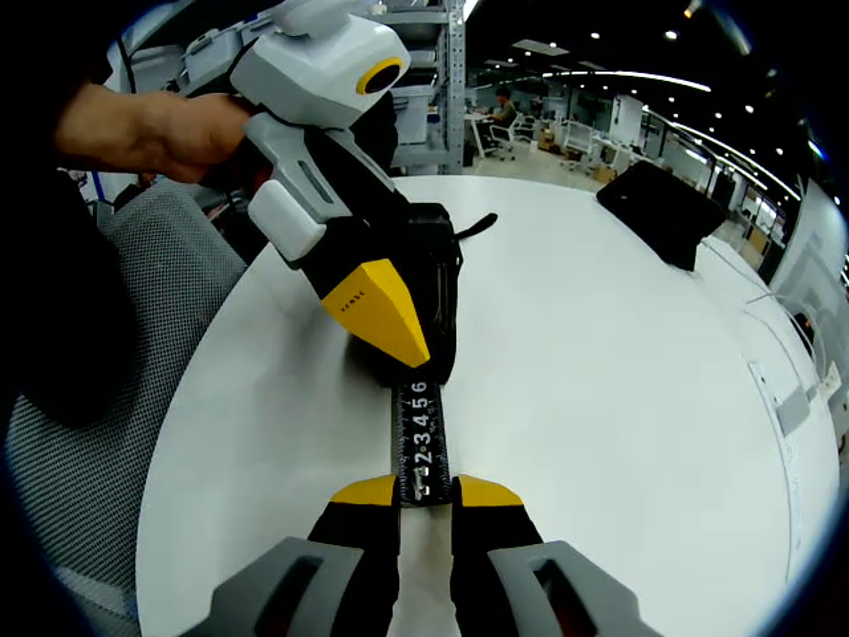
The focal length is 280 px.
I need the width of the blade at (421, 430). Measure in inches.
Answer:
0.8 in.
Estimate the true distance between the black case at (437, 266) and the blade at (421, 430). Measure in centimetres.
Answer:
8.0 cm.
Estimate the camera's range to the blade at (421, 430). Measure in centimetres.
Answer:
12.8 cm.
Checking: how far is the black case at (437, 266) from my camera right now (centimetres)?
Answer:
13.5 cm.
